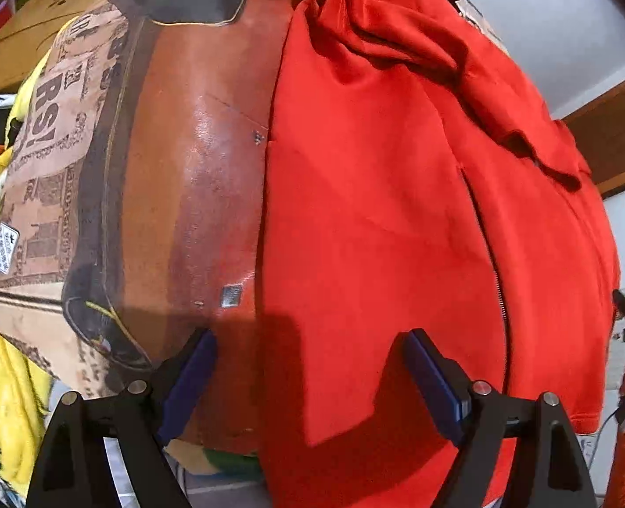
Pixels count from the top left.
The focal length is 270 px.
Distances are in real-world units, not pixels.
[request] So how far is point x=198, y=153 from point x=464, y=154? Tell me briefly.
[reply] Around 0.154 m.
[request] Point x=135, y=297 is how far from the camera? Tell me briefly.
[reply] Approximately 0.104 m.
[request] is point x=464, y=154 more distant from the lens than point x=198, y=153
Reply YES or NO.
[reply] YES.
[request] Depth estimate for point x=106, y=160, please. Tell me briefly.
[reply] It's roughly 0.104 m from the lens.
[request] how about point x=385, y=252, is it farther than 0.06 m from the camera
Reply YES or NO.
[reply] YES.
